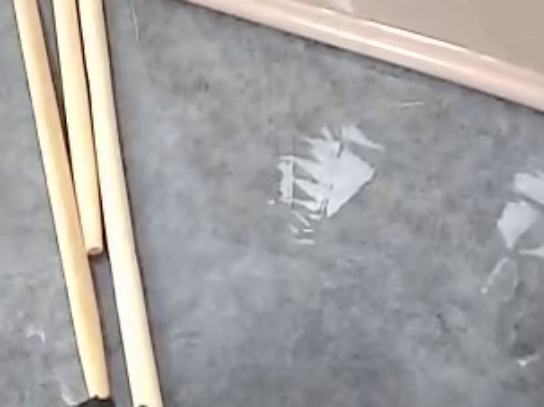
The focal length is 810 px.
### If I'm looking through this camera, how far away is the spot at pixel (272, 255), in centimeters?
It's about 17.7 cm away.

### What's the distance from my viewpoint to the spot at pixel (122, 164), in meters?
0.188 m from the camera.

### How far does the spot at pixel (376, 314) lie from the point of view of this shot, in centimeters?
It's about 17.0 cm away.

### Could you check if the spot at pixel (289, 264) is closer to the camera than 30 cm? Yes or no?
yes

